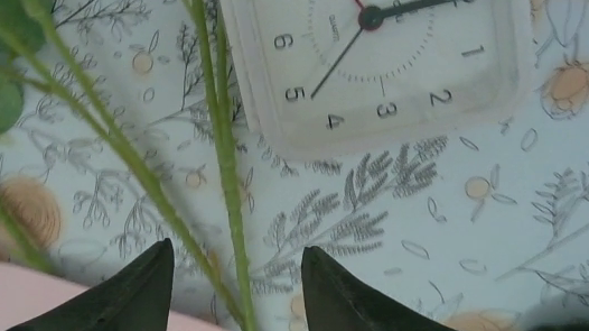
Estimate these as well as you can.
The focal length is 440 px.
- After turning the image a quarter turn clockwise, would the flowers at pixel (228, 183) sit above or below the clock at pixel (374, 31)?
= above
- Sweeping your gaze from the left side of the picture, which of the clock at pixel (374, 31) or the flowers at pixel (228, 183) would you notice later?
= the clock
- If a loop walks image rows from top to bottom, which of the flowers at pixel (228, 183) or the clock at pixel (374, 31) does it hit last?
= the flowers
